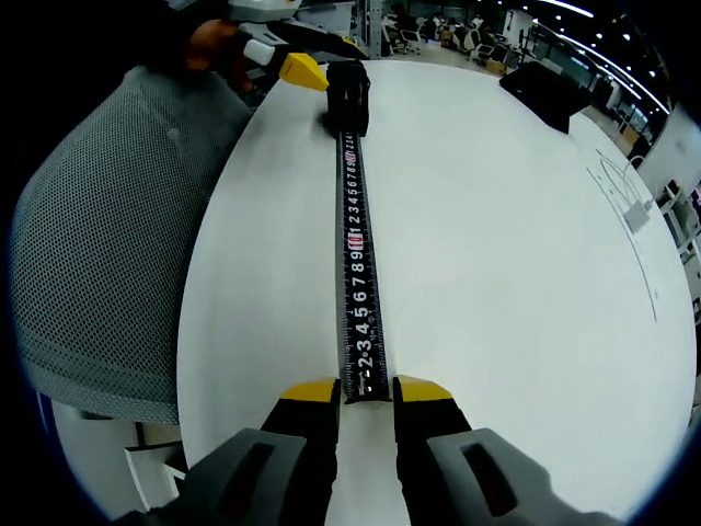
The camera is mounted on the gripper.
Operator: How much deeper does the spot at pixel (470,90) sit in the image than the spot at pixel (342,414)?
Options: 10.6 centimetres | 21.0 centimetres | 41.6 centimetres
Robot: 21.0 centimetres
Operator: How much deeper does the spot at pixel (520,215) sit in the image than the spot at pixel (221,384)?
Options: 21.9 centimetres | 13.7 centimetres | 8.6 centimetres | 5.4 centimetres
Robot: 5.4 centimetres
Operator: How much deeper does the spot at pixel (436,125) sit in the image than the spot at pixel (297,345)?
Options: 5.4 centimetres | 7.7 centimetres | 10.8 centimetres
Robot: 10.8 centimetres
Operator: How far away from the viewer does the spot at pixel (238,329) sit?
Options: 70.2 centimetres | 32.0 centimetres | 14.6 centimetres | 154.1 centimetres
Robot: 14.6 centimetres
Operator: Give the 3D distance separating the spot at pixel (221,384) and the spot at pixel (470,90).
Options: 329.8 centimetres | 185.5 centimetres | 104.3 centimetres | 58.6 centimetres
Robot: 58.6 centimetres
